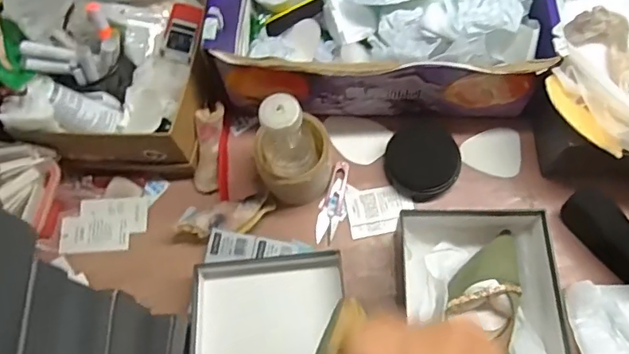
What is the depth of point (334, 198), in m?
0.642
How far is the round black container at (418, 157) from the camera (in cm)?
66.1
